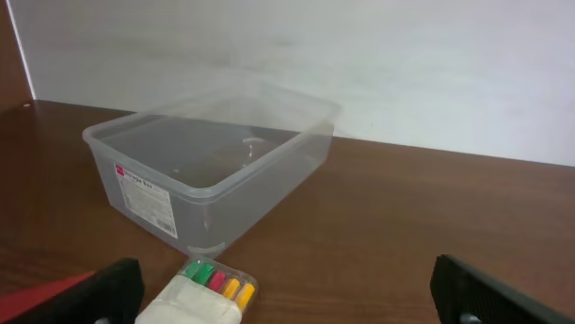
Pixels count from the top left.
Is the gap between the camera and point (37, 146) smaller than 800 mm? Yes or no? yes
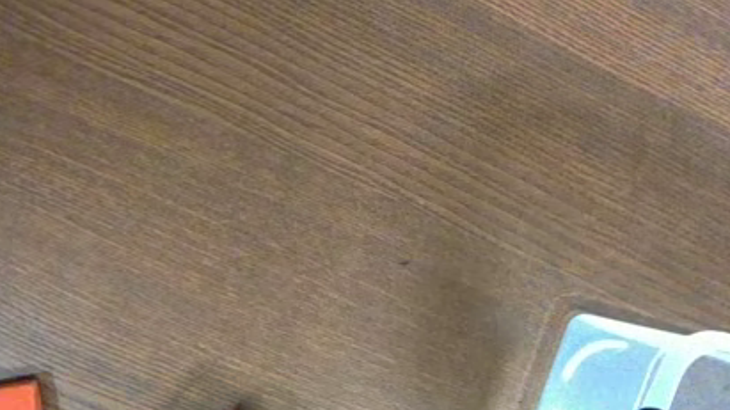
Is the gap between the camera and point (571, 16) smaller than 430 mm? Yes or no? yes
